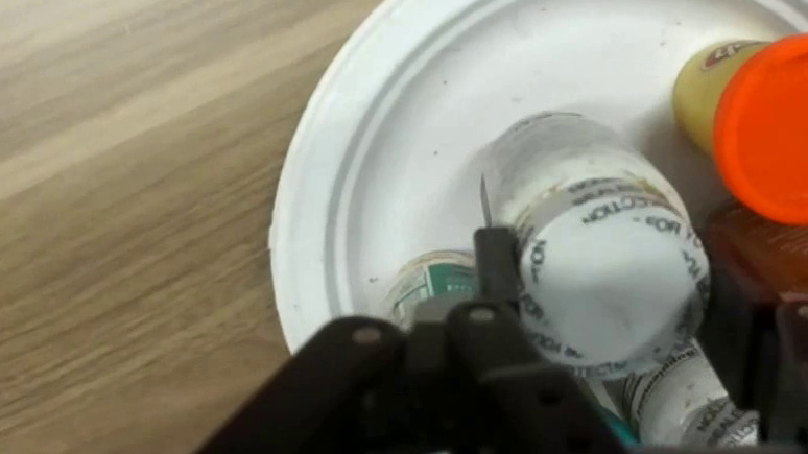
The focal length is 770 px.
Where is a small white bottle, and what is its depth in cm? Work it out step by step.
Position in the image: (615, 270)
Edges: (519, 267), (685, 210)
Size in the image = sqrt((685 - 519)^2 + (267 - 210)^2) = 176 px
Real size: about 3.5 cm
Distance from the camera = focal length * real size / size in the image = 770 * 3.5 / 176 = 15.3 cm
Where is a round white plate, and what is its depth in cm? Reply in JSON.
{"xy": [555, 18], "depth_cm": 23.8}
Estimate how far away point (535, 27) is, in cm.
23.8
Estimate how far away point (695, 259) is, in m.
0.152
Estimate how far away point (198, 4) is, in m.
0.235
